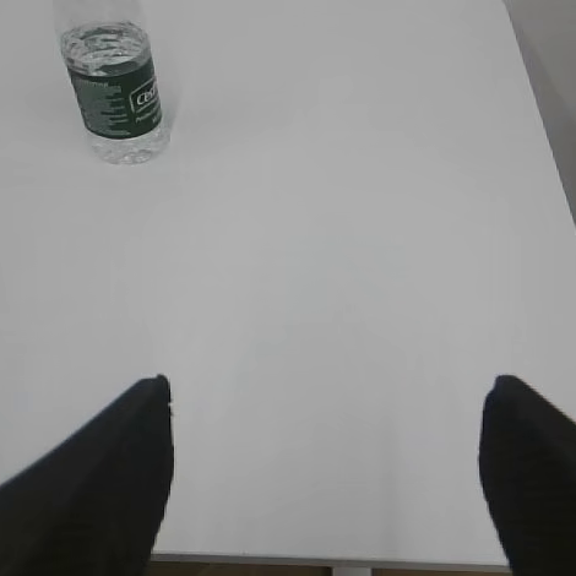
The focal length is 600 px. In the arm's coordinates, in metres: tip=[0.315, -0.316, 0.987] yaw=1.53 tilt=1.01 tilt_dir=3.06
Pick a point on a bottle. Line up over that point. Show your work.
Bottle: pixel (104, 45)
Spot straight below the gripper: (289, 562)
Error right in the picture ≈ -0.133 m
Error up in the picture ≈ 0.307 m
Picture right, in the arm's axes = (cos(yaw), sin(yaw)) = (cos(1.53), sin(1.53)) = (0.041, 0.999)
Picture up, in the arm's axes = (-sin(yaw), cos(yaw)) = (-0.999, 0.041)
Move = error right × picture right + error up × picture up = -0.133 × (0.041, 0.999) + 0.307 × (-0.999, 0.041) = (-0.312, -0.120) m
Goal = tip + move = (0.315, -0.316) + (-0.312, -0.120) = (0.003, -0.436) m
Distance to move = √((-0.312)² + (-0.120)²) = 0.334 m
Lined up before moving (within 0.02 m)? 0.334 ≥ 0.02, so no
